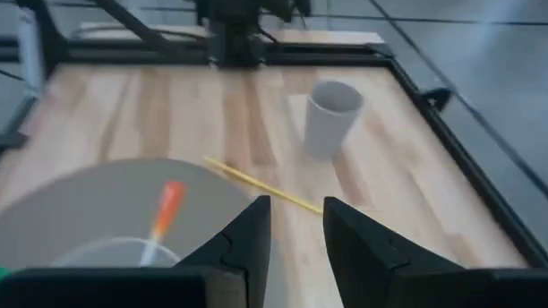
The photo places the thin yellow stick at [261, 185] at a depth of 42.8 cm.
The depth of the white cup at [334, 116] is 41.0 cm.
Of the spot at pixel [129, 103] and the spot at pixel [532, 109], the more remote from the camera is the spot at pixel [532, 109].
